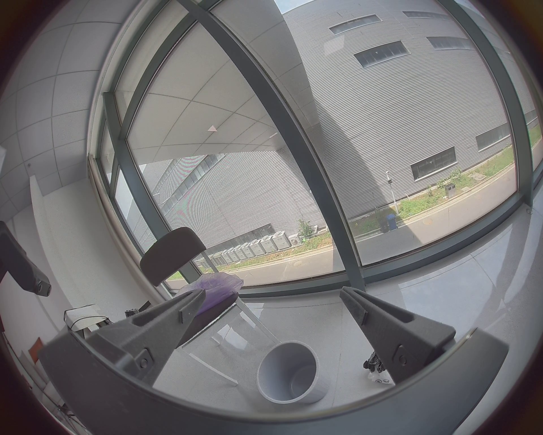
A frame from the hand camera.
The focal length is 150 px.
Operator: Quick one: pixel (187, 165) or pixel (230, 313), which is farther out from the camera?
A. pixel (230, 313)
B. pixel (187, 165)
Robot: B
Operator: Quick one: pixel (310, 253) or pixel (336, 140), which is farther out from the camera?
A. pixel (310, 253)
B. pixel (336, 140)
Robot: A
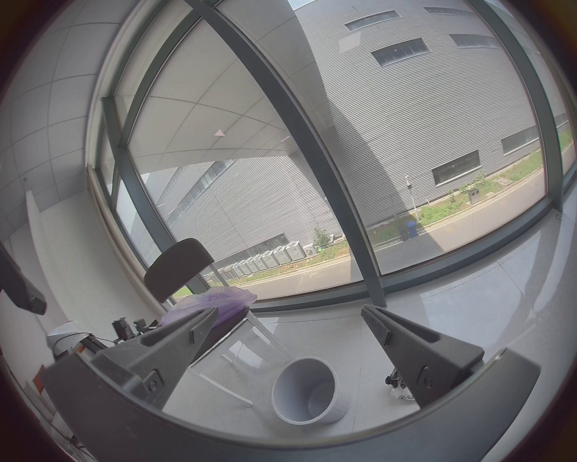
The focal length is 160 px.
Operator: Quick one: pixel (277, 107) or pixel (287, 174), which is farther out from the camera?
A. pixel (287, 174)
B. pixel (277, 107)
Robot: A
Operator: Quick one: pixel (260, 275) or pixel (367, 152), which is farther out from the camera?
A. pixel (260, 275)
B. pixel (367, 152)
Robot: A
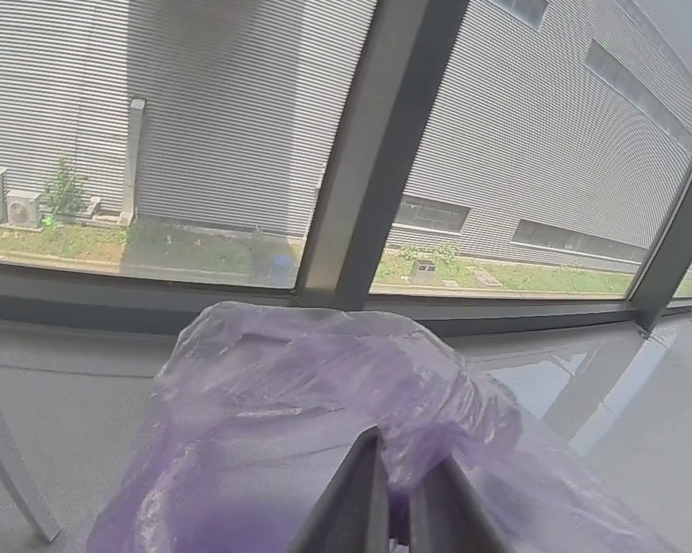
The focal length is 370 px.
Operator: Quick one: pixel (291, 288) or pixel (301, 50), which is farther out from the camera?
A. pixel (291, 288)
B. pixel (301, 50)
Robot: A
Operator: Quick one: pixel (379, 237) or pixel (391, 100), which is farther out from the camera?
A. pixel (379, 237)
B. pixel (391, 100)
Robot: A
